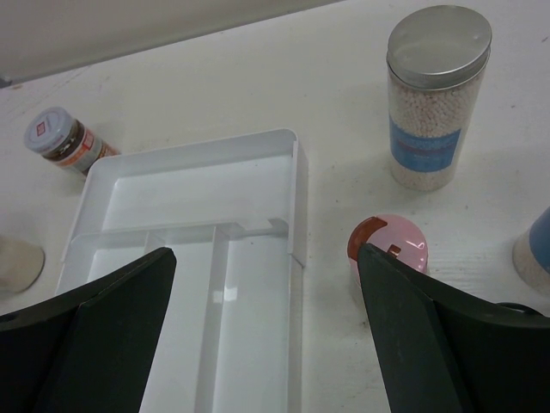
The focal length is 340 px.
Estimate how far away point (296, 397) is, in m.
0.272
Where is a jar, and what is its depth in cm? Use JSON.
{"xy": [440, 45], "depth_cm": 19.8}
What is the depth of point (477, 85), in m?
0.209
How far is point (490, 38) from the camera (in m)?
0.190
